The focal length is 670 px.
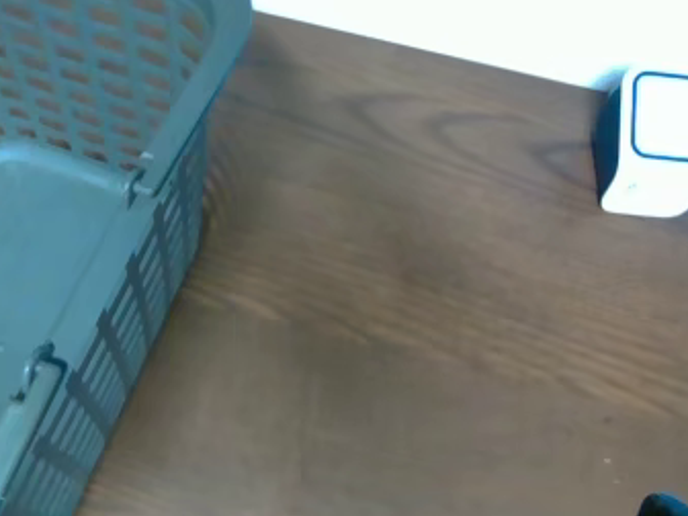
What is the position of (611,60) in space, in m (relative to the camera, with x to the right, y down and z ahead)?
(0.275, -0.204, 0.716)

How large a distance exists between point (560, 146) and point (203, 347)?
420mm

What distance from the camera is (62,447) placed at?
0.356 metres

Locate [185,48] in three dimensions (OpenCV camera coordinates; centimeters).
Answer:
(-10.3, -13.5, 43.2)

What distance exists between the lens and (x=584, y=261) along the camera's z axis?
65.3cm

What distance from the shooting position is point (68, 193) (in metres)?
0.591

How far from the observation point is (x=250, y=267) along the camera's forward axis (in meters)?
0.607

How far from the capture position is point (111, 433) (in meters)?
0.504

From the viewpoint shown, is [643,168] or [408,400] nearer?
[408,400]

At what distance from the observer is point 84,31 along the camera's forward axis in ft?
1.479

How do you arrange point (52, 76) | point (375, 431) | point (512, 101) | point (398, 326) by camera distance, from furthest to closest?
point (512, 101) > point (398, 326) > point (375, 431) > point (52, 76)

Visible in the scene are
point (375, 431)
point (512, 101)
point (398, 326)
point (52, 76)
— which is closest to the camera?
point (52, 76)

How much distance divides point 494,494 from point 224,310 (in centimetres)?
27.6

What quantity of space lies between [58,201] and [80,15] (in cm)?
20.1

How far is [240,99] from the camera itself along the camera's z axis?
27.30 inches

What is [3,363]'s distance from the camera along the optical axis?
0.518m

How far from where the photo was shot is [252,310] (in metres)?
0.588

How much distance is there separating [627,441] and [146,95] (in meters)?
0.484

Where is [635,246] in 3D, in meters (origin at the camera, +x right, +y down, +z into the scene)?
(0.283, -0.010, 0.667)

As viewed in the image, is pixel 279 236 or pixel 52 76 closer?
pixel 52 76

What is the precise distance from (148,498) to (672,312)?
49.9cm

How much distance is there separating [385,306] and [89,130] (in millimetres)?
297

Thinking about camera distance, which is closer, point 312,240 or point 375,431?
point 375,431
